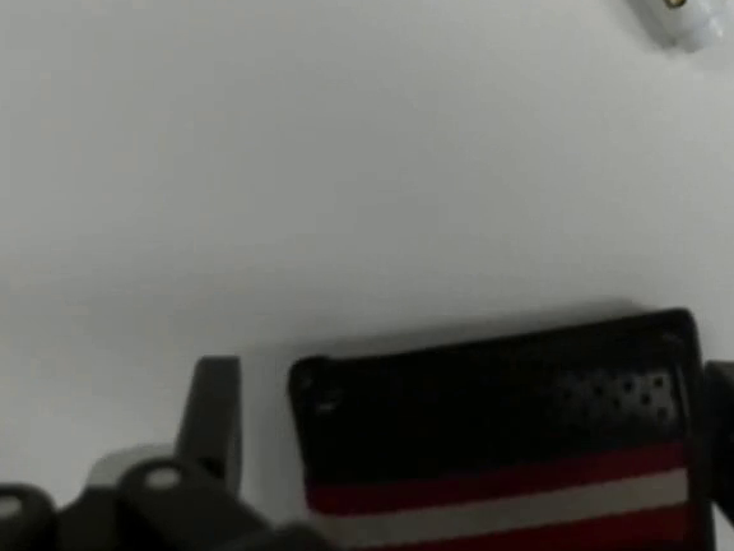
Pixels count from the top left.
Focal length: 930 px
| the spot at (125,147) depth value | 236 mm |
| d(the spot at (75,232), the spot at (706,496)) | 177 mm |
| sensor-to-spot at (338,189) distance | 243 mm |
| the spot at (156,47) observed depth | 229 mm |
| depth of the spot at (706,496) | 245 mm |
| depth at the spot at (213,1) | 227 mm |
